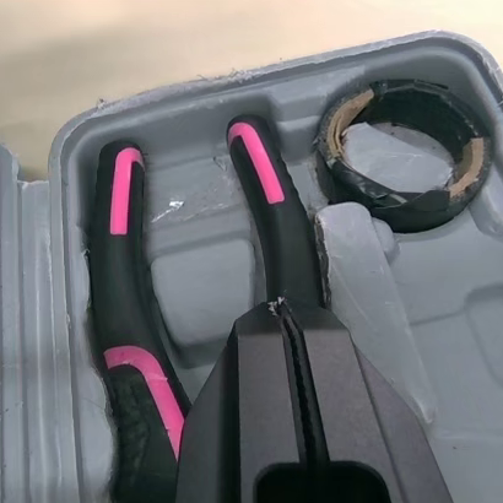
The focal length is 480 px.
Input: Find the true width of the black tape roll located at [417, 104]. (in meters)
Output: My estimate is 0.043 meters.
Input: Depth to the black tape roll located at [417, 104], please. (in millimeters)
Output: The camera is 129 millimeters from the black tape roll located at [417, 104].
